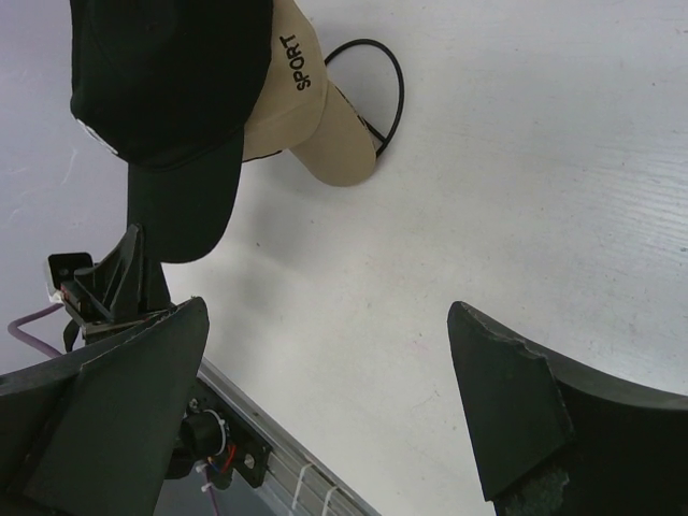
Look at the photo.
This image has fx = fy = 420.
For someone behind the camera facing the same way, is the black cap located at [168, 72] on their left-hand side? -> yes
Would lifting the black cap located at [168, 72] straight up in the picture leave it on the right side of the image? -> no
